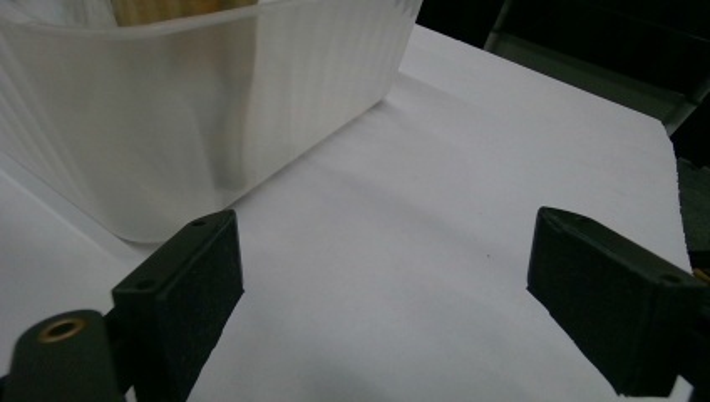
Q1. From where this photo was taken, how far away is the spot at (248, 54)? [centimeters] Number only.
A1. 13.7

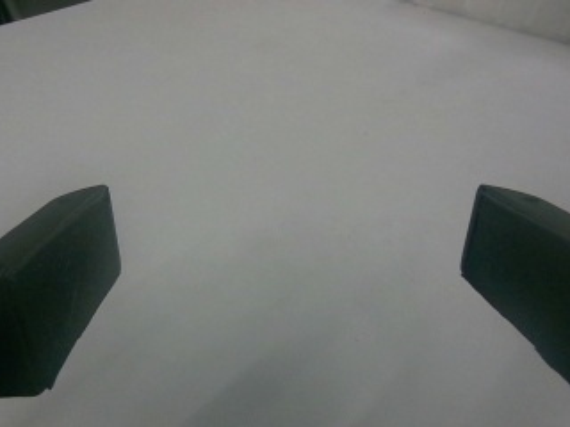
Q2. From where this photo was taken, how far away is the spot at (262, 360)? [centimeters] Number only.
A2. 12.6

